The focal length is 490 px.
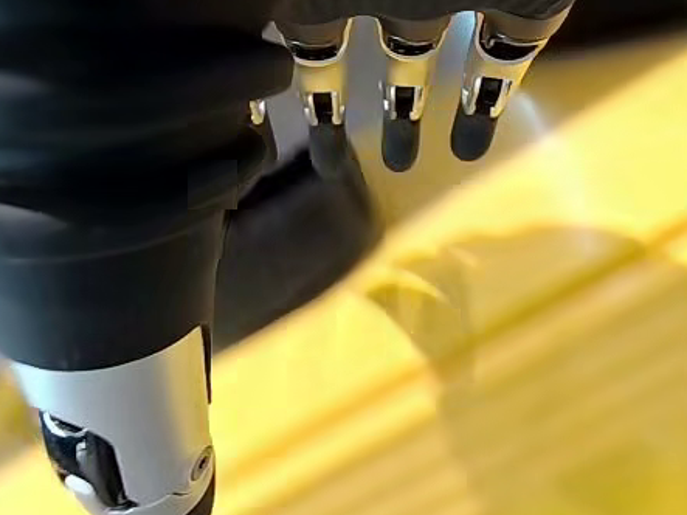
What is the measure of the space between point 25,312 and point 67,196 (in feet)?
0.063

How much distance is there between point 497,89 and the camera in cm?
14.6

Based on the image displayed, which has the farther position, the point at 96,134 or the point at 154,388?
the point at 154,388

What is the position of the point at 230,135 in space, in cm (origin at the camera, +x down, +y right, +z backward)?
(-1.5, -1.4, -6.2)

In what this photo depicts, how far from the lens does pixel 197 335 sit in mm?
76

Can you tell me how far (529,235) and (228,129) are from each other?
15.7cm

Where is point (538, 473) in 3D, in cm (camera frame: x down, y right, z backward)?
(7.9, 7.1, -17.6)

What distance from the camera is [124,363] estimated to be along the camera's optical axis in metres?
0.070

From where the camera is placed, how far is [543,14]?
93 millimetres

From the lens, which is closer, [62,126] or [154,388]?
[62,126]

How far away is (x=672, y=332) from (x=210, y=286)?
0.560ft

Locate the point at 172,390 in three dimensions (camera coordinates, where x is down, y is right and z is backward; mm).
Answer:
(20, -26, -77)

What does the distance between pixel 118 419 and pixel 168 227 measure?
1.38 inches

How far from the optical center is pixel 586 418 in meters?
0.175

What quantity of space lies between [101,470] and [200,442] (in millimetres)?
16

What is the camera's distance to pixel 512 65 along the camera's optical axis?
13.5cm

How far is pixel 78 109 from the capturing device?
0.155 ft

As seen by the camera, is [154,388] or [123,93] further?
[154,388]

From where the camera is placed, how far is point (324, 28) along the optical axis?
0.428ft

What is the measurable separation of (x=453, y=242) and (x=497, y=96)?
2.68 inches

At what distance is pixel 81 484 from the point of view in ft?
0.272
